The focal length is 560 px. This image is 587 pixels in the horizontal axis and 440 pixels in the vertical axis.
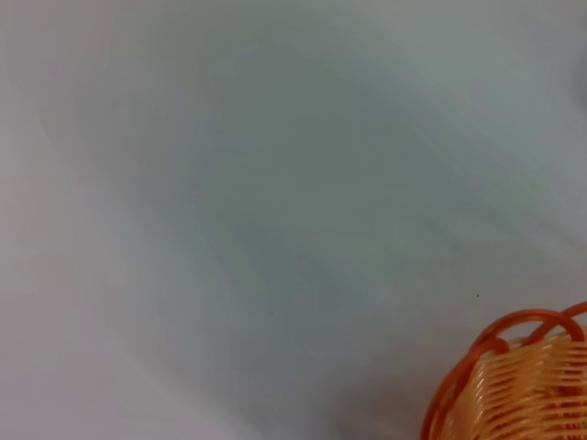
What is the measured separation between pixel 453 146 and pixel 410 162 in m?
0.022

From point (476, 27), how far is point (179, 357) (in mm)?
202

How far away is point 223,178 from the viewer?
8.97 inches

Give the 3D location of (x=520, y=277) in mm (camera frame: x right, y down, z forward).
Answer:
(94, 22, 228)

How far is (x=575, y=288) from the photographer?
228 mm

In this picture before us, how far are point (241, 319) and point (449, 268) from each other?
0.086 meters

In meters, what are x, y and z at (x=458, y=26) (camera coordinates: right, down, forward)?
(0.081, -0.093, 0.267)

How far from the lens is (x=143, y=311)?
20.7cm

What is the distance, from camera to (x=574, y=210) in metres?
0.240

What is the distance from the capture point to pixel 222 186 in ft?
0.744

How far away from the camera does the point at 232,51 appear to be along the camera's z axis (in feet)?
0.815

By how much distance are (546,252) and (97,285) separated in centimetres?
17.9

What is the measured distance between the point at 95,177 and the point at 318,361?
0.113 meters

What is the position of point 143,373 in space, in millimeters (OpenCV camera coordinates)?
(-51, 54, 200)

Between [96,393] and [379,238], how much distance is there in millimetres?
120

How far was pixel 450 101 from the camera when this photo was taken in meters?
0.252

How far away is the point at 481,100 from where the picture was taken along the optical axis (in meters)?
0.254

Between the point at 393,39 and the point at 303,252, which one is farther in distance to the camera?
the point at 393,39

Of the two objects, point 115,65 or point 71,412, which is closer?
point 71,412

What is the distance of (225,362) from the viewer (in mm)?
204
